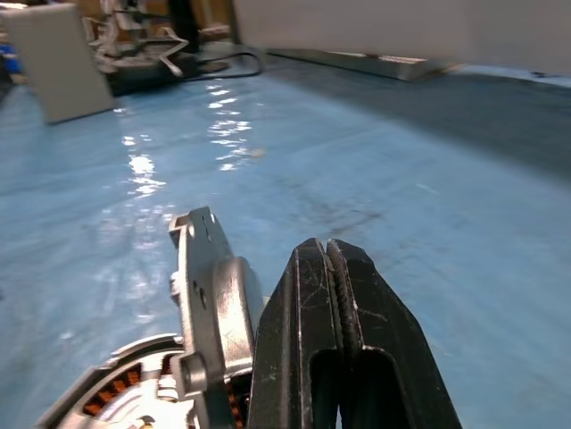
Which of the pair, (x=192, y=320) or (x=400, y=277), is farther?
(x=400, y=277)

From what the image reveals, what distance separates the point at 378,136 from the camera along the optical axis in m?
0.426

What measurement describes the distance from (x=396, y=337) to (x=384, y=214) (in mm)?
239

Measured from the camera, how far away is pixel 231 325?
103 millimetres

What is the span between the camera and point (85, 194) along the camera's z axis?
0.376m

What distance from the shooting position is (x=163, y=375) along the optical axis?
0.451 ft

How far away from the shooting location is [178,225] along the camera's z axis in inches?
4.91

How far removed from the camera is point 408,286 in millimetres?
226

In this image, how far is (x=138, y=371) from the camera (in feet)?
0.468

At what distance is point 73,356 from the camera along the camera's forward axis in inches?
8.17

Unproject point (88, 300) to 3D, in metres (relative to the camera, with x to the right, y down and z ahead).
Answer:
(-0.134, 0.061, 0.245)

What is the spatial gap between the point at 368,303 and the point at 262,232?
22.4cm

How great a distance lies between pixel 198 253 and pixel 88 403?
0.078 m

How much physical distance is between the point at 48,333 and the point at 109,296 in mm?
41

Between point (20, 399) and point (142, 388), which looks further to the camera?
point (20, 399)

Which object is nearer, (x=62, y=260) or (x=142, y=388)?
(x=142, y=388)

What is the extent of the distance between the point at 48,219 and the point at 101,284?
5.29 inches

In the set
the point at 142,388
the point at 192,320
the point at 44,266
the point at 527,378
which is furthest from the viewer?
the point at 44,266

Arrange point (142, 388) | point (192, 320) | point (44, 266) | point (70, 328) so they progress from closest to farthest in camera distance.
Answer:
point (192, 320), point (142, 388), point (70, 328), point (44, 266)

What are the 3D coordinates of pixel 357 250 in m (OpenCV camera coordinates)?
(0.019, 0.009, 0.087)

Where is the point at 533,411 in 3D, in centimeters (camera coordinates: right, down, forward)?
(11.3, 8.8, 15.6)

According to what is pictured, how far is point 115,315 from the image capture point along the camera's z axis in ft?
0.760
